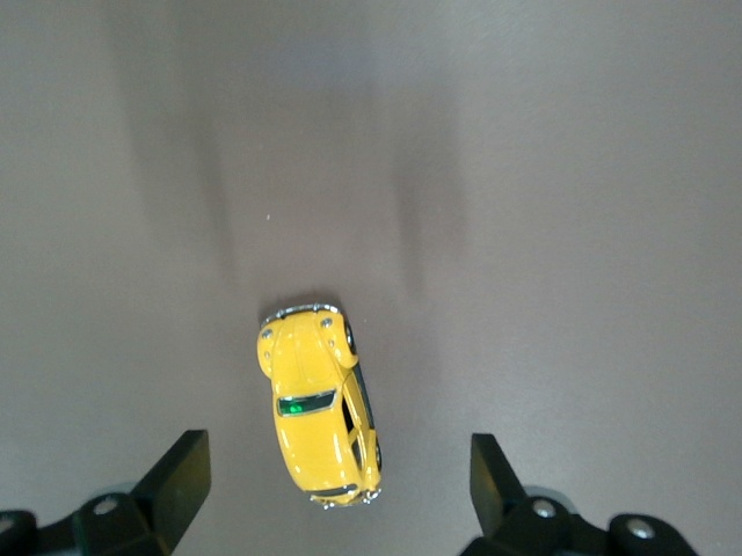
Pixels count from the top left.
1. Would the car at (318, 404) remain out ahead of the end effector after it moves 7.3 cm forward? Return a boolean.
False
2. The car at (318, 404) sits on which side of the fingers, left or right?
The answer is left.
